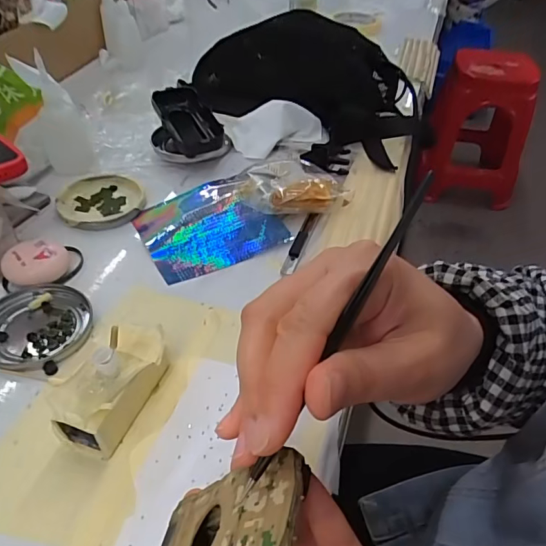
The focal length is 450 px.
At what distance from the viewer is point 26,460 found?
0.878 feet

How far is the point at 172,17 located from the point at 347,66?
1.671ft

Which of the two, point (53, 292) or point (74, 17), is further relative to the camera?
point (74, 17)

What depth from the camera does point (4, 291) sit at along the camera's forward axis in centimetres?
37.1

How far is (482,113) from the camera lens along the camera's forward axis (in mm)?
1910

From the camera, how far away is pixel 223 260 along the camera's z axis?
16.16 inches

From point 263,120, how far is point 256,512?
49.2cm

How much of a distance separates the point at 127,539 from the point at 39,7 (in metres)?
0.69

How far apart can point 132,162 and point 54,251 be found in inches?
6.76

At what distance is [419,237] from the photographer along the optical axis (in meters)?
1.77

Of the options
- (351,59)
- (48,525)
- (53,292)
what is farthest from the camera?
(351,59)

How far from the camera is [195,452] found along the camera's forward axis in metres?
0.27

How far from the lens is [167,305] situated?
362 millimetres

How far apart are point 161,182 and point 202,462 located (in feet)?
1.09

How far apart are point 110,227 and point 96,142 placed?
17.5cm

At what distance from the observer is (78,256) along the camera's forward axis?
41.1cm

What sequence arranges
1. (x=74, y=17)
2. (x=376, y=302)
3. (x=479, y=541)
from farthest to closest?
(x=74, y=17) > (x=479, y=541) > (x=376, y=302)

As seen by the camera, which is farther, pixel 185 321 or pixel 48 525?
pixel 185 321

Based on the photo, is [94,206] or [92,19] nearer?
[94,206]

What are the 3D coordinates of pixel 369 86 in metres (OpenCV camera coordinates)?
(0.123, -0.230, 0.604)

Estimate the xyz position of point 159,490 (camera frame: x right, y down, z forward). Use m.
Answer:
(-0.067, 0.128, 0.253)

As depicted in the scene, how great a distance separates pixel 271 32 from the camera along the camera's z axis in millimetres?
640

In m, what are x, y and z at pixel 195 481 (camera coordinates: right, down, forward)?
(-0.047, 0.124, 0.257)
